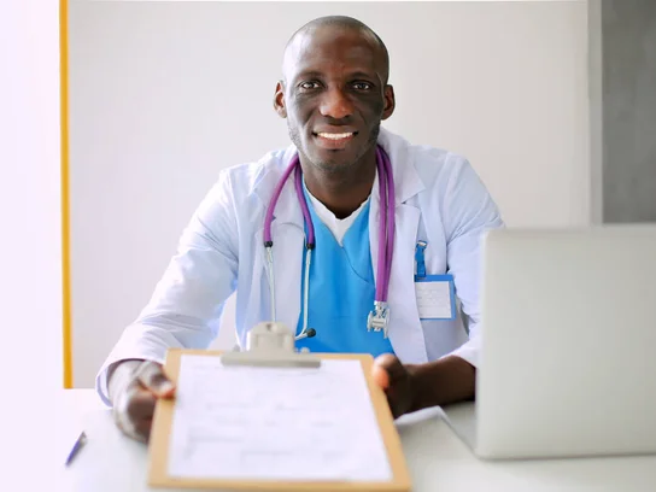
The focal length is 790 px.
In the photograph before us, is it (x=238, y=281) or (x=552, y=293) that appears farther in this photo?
(x=238, y=281)

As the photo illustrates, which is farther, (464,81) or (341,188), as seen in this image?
(464,81)

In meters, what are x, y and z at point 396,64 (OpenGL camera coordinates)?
(0.26, 0.69, -3.03)

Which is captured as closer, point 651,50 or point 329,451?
point 329,451

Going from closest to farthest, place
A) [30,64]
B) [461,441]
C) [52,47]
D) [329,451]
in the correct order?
[329,451] < [461,441] < [30,64] < [52,47]

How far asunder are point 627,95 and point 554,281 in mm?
2319

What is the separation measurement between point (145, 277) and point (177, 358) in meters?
2.20

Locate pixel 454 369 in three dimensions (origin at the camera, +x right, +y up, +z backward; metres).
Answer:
(0.18, -0.17, -1.11)

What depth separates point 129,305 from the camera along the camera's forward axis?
306cm

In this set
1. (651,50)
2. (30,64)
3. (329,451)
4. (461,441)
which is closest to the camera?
(329,451)

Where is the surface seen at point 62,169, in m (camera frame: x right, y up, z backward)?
(-0.99, 0.29, -2.97)

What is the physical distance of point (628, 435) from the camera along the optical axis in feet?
2.84

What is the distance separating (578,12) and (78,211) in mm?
2056

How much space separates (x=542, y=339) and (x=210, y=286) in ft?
2.61

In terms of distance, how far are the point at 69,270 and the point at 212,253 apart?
169cm

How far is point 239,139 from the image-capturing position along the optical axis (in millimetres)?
3017

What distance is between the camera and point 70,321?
306cm

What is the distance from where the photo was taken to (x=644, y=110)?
2844 mm

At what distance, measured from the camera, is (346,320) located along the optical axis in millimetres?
1607

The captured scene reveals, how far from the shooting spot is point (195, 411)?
793 millimetres

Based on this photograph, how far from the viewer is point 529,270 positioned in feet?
2.61

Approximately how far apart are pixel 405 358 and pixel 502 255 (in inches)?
31.7

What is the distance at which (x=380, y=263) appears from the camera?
1566mm
